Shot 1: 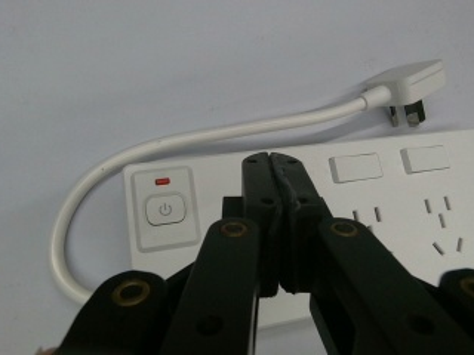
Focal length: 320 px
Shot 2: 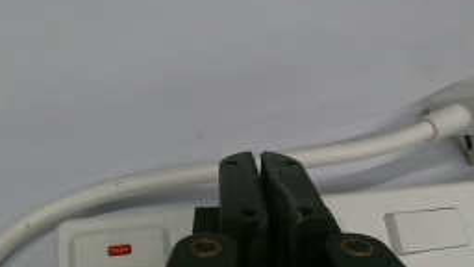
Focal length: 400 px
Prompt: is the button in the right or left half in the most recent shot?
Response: Right.

